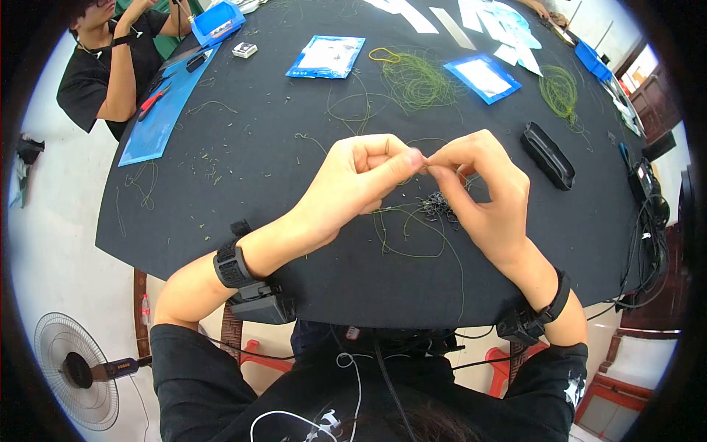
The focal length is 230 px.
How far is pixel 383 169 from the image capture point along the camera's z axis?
154 millimetres

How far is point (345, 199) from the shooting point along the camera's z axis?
151mm

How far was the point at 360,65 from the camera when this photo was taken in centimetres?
29.1

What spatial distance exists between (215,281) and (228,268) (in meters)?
0.030

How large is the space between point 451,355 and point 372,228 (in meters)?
0.986

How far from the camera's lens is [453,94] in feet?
0.884

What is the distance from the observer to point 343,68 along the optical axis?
28.5 cm

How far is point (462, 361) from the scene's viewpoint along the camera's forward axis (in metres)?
0.865

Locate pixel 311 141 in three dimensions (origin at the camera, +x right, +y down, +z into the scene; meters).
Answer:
(-0.052, -0.101, 0.265)

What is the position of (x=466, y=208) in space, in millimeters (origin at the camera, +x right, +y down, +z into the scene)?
(87, -10, 157)

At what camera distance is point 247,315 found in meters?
0.194

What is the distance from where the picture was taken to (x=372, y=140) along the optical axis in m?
0.173

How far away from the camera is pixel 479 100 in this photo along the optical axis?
0.266 metres

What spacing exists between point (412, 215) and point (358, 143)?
0.106 metres

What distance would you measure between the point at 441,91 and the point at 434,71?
4.7cm

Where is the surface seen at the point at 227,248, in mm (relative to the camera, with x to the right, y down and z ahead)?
(-109, 23, 173)

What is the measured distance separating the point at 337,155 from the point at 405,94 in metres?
0.183
